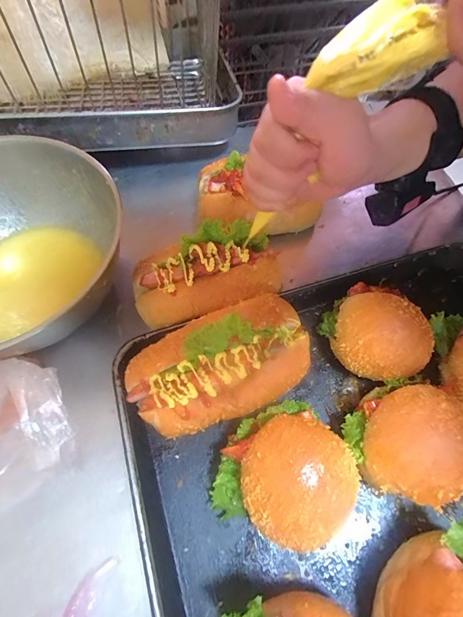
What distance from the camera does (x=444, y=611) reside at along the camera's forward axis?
6.93 inches

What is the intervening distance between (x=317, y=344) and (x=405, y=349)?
80mm

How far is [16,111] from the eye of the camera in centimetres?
41.2

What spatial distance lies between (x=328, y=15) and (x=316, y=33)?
3.2 centimetres

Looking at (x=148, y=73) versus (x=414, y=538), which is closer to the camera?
(x=414, y=538)

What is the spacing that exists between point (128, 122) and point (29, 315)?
0.789 feet

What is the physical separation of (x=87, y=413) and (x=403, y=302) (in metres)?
0.300

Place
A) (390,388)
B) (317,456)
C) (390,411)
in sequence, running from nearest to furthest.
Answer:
(317,456) < (390,411) < (390,388)

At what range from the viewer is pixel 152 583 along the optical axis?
0.659 ft

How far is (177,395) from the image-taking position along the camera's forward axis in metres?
0.237

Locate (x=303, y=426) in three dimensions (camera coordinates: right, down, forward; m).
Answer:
(0.055, 0.089, 0.226)

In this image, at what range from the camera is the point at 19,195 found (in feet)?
1.086

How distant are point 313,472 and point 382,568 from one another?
10.9 centimetres

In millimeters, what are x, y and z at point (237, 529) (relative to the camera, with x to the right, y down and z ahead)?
(5, 176, 239)

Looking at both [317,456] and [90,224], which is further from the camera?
[90,224]

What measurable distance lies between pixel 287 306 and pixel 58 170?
10.78 inches

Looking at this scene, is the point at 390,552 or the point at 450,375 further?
the point at 450,375

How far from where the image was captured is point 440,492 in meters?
0.212

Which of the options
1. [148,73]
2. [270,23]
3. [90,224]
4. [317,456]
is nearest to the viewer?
[317,456]

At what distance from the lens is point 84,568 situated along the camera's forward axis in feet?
0.741

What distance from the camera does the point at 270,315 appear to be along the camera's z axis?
0.808 feet

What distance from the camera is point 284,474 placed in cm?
20.5

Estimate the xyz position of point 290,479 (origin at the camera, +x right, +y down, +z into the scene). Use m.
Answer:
(0.040, 0.117, 0.204)
